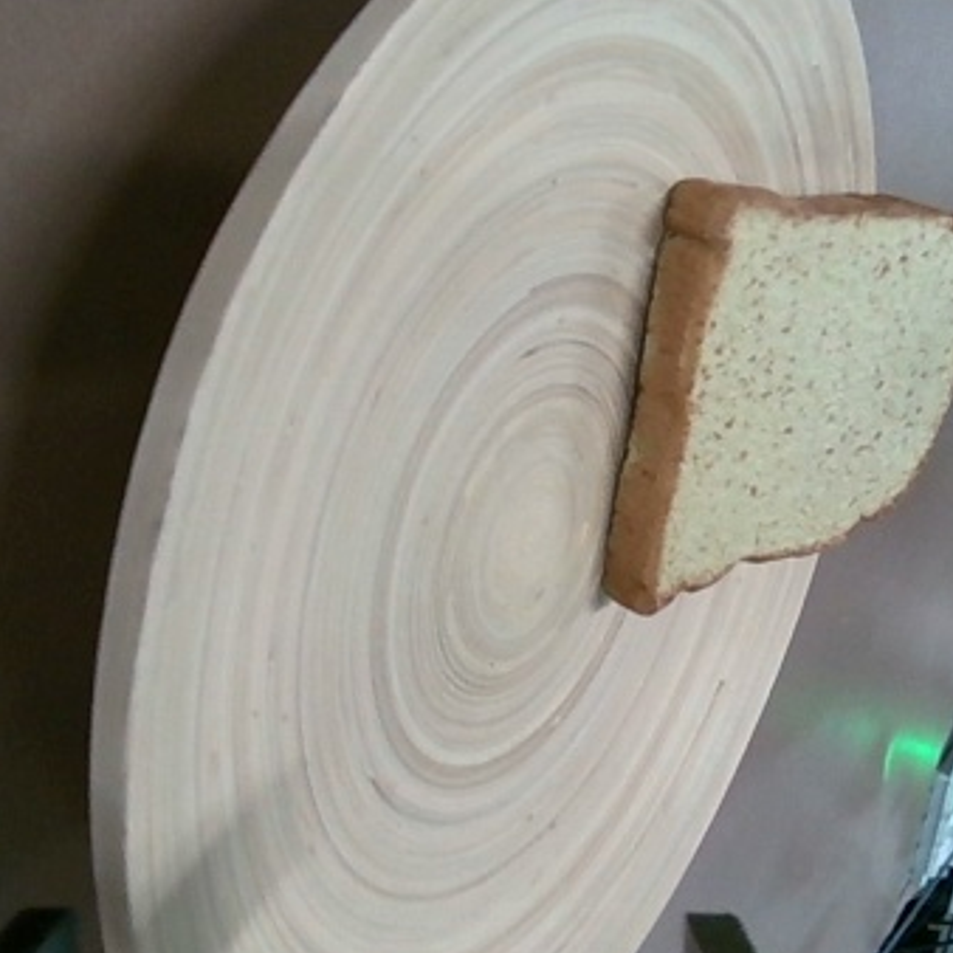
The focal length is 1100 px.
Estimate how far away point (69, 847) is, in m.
0.187
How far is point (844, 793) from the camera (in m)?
0.758
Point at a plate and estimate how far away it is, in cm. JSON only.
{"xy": [387, 686], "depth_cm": 23.5}
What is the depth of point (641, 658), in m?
0.341
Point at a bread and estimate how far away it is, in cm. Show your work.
Pixel: (796, 390)
Opposite edges: (766, 559), (832, 196)
Apparent span = √((832 - 766)² + (559 - 196)²) = 369 px
Actual span ≈ 10.6 cm
Distance = focal length · actual span / apparent span = 1100 · 10.6 / 369 = 31.6 cm
